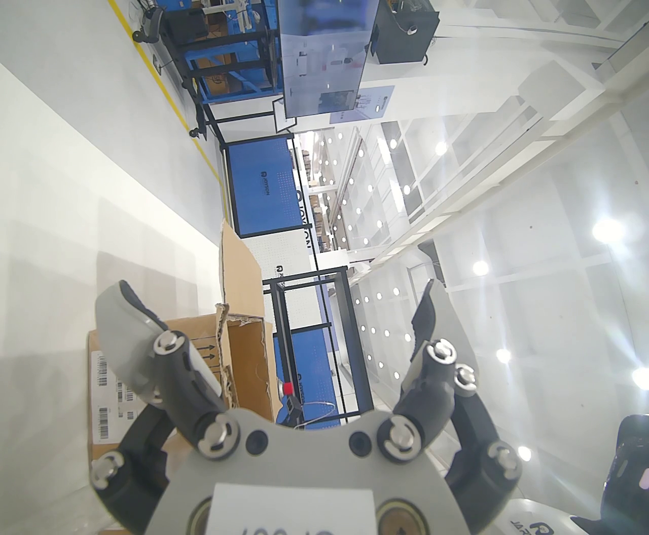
Prompt: Would you say point <311, 381> or point <533, 381> is farther from the camera?
Response: Point <533, 381>, by depth.

Prompt: Depth estimate for point <59, 107>, please. A rough figure will do.
Response: Approximately 91 cm.

Prompt: Depth of point <176, 153> from the viewer? A rough figure will do.
Response: Somewhere near 209 cm.

Prompt: Looking at this photo, would you say point <48, 189> is nearer to the camera than point <170, 42>?
Response: Yes

Prompt: How far from the camera would you say point <45, 242> is? A rough figure will do.
Response: Depth: 23 cm.

Prompt: How much distance lies between point <311, 381> and point <170, 42>, point to point? A rough figure will do.
Response: 379 cm or so.

